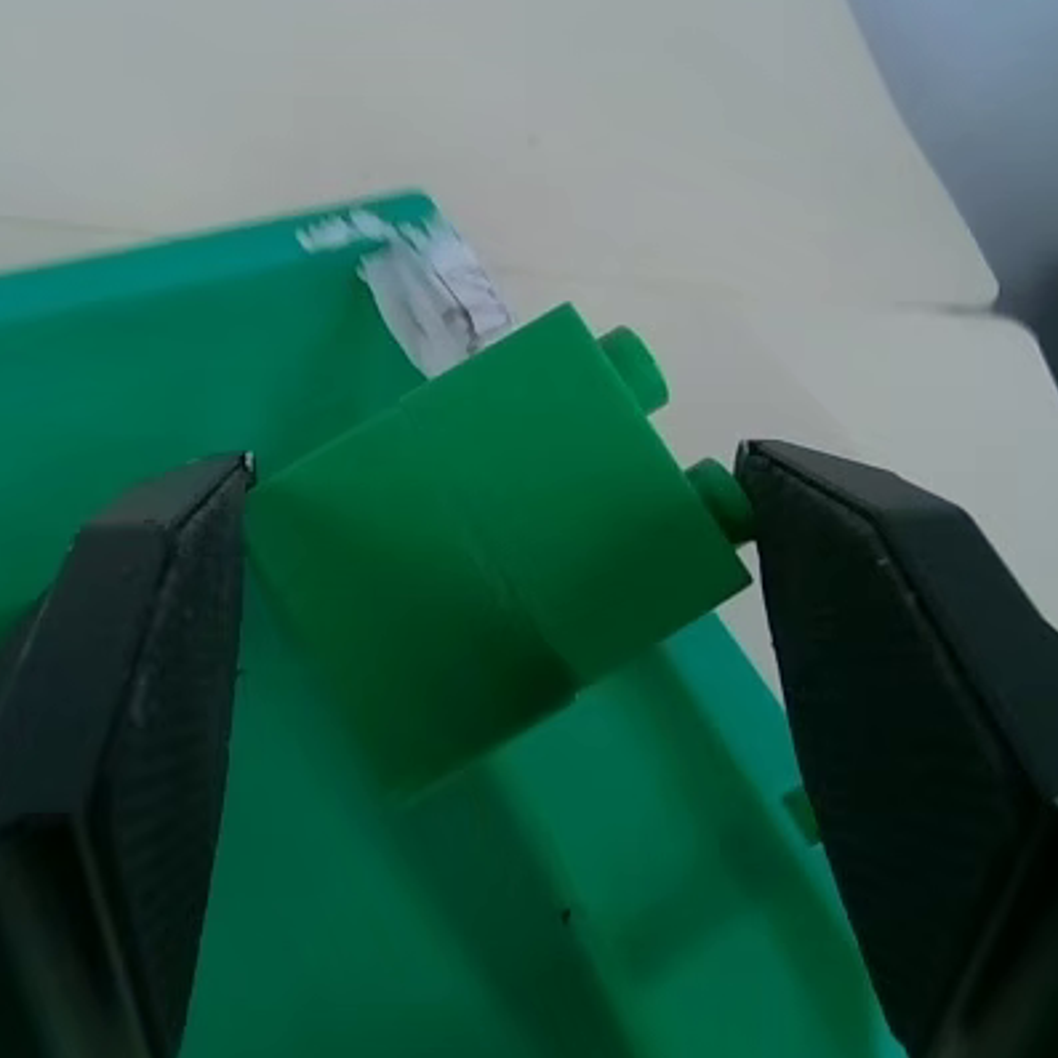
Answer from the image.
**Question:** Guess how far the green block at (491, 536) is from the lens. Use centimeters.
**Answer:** about 9.9 centimetres

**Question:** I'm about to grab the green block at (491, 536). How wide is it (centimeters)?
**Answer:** about 3.8 centimetres

